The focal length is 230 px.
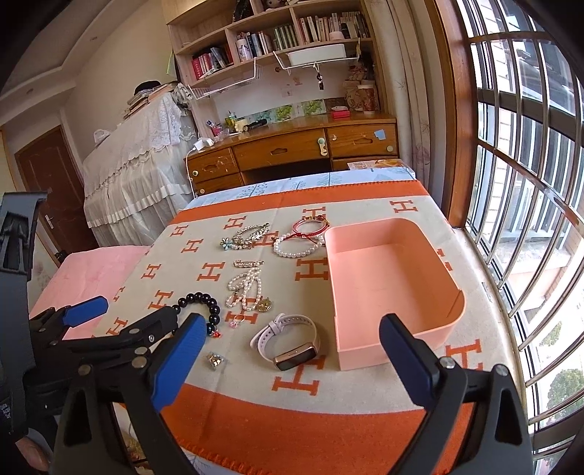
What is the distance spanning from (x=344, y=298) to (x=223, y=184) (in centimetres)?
116.1

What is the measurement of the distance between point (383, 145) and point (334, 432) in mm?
1078

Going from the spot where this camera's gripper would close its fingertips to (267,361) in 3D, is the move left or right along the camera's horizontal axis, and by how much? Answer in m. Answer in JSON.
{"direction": "left", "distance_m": 0.029}

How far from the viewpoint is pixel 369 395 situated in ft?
0.548

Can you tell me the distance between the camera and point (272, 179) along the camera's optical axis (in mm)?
1198

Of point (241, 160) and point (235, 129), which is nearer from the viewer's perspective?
point (241, 160)

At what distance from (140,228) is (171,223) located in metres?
1.175

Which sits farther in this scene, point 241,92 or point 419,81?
point 241,92

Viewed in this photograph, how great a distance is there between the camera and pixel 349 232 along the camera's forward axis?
300 millimetres

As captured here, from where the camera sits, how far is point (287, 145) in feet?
3.334

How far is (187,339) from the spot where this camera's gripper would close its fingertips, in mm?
64

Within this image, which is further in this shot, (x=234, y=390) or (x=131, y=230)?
(x=131, y=230)

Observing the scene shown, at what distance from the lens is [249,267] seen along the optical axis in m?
0.348

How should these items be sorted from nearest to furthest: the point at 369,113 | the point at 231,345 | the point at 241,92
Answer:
the point at 231,345
the point at 369,113
the point at 241,92

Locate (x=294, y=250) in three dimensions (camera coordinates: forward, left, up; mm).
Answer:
(354, -3, 2)

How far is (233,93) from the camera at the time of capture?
128.6 cm

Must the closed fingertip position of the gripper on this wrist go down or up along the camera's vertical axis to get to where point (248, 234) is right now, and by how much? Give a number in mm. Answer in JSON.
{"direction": "up", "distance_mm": 70}

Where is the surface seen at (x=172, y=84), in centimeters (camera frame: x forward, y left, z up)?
(100.7, 80.2, 111.2)

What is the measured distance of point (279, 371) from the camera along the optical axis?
0.209 meters

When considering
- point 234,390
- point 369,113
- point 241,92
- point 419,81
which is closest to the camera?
point 234,390

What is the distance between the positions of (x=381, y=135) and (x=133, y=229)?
5.922 ft

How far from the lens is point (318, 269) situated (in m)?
0.311

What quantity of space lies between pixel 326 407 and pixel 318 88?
1609 mm

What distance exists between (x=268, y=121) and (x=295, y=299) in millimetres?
1521

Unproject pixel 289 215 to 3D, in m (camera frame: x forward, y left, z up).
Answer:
(0.441, 0.006, 0.072)

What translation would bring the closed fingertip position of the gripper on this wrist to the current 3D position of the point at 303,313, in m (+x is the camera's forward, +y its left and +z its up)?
(0.130, -0.012, -0.037)

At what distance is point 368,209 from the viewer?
0.397 m
